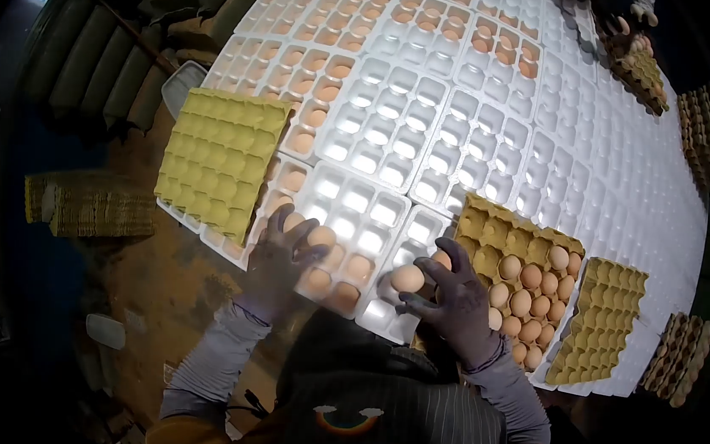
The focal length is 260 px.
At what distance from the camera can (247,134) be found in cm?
46.0

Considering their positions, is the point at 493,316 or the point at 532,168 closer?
the point at 493,316

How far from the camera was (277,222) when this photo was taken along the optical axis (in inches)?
13.92

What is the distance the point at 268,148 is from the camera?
0.439 meters

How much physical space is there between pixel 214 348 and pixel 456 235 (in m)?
0.388

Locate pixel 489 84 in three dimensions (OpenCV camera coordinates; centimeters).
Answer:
(27.9, -27.7, 42.5)

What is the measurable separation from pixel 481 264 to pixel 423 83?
36.7 cm

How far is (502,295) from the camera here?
1.261 feet

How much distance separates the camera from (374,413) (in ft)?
0.651

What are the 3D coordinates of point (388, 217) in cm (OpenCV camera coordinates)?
(6.3, -0.8, 49.6)

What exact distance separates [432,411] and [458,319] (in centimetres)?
11.5

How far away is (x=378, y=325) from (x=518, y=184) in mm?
373

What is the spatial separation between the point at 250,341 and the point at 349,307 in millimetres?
220

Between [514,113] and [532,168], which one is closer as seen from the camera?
[514,113]

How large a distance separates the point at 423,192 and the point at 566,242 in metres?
0.313

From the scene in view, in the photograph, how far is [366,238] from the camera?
501 mm

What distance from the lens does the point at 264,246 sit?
332 millimetres

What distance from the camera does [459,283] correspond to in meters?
0.281

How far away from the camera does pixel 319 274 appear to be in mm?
476

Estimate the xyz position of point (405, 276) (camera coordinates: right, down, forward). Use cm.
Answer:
(6.8, 7.3, 33.9)
